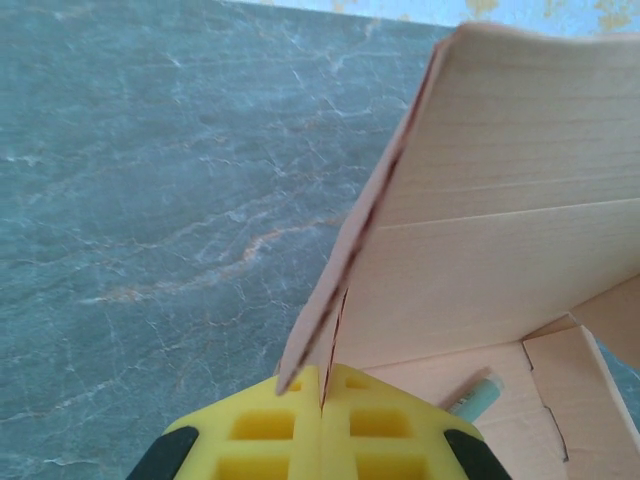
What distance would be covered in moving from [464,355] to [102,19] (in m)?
0.396

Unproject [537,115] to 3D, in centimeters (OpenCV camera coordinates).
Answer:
(3.5, -2.0, 6.2)

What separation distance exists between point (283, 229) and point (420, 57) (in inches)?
9.30

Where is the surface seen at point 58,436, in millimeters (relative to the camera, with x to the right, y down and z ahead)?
(-123, 94, 187)

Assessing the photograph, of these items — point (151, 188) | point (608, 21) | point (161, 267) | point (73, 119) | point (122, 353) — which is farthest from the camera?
point (608, 21)

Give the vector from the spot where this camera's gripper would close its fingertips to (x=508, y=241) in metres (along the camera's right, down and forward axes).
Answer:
(0.047, -0.035, 0.004)

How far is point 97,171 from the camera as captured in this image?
10.43 inches

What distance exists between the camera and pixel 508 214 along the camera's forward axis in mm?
86

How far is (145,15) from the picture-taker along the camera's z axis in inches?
14.04

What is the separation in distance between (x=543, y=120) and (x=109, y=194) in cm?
25.9

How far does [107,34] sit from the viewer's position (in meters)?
0.337

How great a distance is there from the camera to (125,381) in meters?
0.202

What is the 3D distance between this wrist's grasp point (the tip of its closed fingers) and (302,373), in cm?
1.1

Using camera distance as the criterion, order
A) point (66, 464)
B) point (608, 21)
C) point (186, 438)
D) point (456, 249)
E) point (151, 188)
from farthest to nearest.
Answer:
point (608, 21)
point (151, 188)
point (66, 464)
point (456, 249)
point (186, 438)

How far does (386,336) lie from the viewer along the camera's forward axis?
15.0 cm

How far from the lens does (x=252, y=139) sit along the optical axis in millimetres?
296

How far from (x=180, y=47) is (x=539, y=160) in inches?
13.67

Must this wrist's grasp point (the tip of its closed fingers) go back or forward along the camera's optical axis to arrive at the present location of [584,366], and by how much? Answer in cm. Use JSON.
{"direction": "forward", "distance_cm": 7.3}

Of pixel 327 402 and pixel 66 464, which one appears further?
pixel 66 464

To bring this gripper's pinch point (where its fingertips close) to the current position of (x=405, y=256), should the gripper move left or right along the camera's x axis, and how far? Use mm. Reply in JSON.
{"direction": "right", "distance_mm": 21}

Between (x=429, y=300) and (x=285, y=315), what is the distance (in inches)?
4.73

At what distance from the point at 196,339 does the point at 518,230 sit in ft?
0.583

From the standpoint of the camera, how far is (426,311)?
0.134 metres

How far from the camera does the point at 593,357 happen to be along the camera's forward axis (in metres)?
0.164

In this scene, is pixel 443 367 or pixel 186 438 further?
pixel 443 367

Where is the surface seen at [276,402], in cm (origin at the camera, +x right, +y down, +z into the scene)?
(-0.7, 3.0, 7.3)
